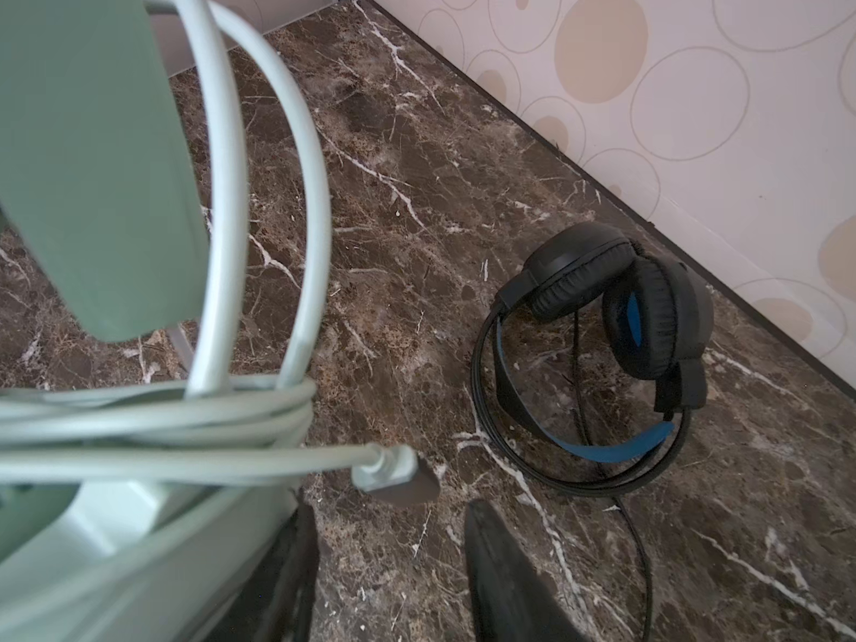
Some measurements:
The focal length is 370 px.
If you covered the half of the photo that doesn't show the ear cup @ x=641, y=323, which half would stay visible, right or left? Right
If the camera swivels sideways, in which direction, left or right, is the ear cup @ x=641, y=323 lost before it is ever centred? Left
